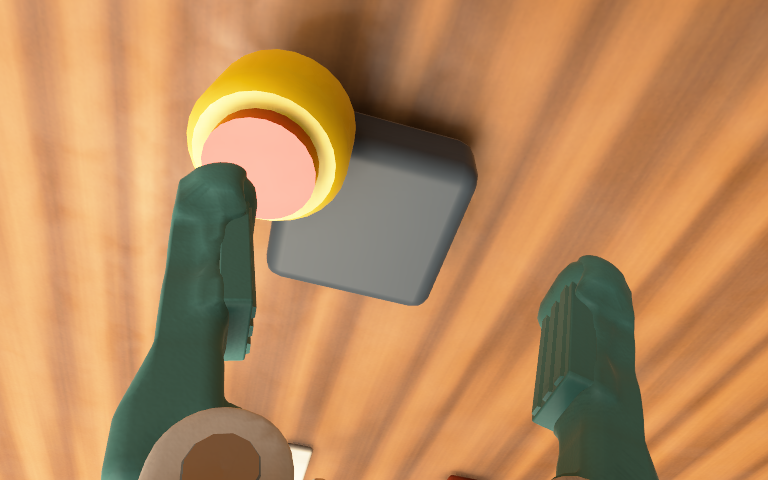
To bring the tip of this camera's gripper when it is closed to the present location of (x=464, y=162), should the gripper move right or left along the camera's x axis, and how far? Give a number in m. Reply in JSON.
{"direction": "right", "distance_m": 0.031}

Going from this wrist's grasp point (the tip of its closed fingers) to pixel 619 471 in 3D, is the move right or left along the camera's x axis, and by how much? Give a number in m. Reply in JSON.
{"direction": "right", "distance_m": 0.031}

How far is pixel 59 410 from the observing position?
0.410 m

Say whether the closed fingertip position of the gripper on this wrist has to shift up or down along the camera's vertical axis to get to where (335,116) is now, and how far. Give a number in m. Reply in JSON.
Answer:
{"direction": "up", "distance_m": 0.045}

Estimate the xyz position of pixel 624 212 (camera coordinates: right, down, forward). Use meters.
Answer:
(0.131, -0.015, 0.272)

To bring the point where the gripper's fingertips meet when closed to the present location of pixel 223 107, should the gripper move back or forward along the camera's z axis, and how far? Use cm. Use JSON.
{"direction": "forward", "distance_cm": 4.7}

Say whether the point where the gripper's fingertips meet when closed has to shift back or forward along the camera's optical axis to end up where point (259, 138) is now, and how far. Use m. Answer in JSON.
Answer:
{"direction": "forward", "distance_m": 0.045}

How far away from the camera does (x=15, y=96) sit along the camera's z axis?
25.0 cm

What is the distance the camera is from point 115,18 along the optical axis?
0.226 m

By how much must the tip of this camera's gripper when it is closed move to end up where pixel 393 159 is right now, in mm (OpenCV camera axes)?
(-2, -36, 96)

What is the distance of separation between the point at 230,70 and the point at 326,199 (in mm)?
57

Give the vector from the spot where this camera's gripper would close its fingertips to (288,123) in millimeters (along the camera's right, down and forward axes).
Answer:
(-38, -40, 46)

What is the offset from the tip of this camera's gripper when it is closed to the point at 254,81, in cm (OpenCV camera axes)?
(-4.9, -5.4, 4.4)

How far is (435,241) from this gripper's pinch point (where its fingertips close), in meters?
0.119

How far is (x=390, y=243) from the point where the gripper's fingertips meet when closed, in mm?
120

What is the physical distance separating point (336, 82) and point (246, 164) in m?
0.050

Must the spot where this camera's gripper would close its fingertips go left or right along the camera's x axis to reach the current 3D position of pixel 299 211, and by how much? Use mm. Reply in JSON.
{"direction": "left", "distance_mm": 38}

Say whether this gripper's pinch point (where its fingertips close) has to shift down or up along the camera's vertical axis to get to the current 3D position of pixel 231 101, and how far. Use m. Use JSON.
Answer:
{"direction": "up", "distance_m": 0.048}

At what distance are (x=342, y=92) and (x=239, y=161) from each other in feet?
0.166

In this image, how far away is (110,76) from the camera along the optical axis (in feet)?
0.793
